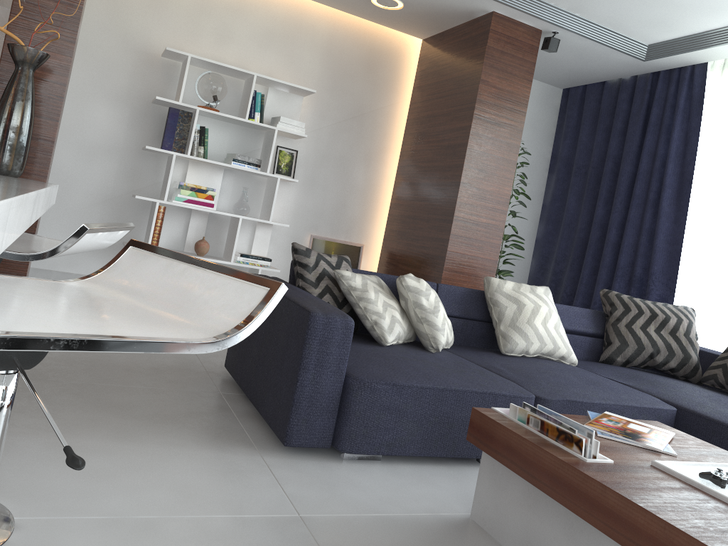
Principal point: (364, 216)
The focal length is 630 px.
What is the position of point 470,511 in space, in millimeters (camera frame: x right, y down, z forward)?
(335, 927, 1977)

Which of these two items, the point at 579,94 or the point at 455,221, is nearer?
the point at 455,221

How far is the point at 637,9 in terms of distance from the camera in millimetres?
4055

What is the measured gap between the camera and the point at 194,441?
2108 millimetres

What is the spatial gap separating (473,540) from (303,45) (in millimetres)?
4201

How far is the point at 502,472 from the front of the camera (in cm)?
184

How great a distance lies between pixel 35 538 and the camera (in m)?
1.37

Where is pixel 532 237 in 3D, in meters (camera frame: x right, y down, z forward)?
(1.63, 0.20, 6.10)

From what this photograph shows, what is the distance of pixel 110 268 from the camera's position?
102cm

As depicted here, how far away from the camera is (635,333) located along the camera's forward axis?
12.1ft

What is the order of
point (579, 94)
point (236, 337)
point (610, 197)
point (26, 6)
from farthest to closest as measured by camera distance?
point (579, 94) > point (610, 197) > point (26, 6) > point (236, 337)

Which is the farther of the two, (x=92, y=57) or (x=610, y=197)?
(x=610, y=197)

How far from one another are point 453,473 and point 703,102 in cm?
377

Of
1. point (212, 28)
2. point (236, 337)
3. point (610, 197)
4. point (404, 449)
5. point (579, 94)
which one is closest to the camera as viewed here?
point (236, 337)

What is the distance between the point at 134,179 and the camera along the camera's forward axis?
15.4ft

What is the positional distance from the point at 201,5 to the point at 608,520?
14.8ft

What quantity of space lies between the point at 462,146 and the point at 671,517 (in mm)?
3465

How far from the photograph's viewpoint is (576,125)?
5922 mm

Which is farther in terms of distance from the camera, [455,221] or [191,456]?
[455,221]

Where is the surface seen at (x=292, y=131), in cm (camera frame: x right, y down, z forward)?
(-56, -67, 492)

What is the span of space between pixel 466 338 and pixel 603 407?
899 millimetres

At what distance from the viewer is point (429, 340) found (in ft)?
9.40

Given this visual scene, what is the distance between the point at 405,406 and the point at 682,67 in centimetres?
403
